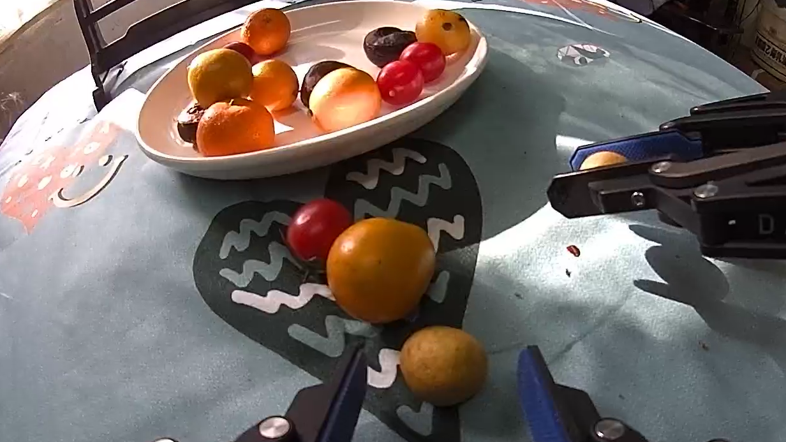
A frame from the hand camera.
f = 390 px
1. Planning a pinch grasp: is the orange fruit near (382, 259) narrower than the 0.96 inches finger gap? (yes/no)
no
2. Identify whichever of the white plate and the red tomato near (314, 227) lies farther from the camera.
white plate
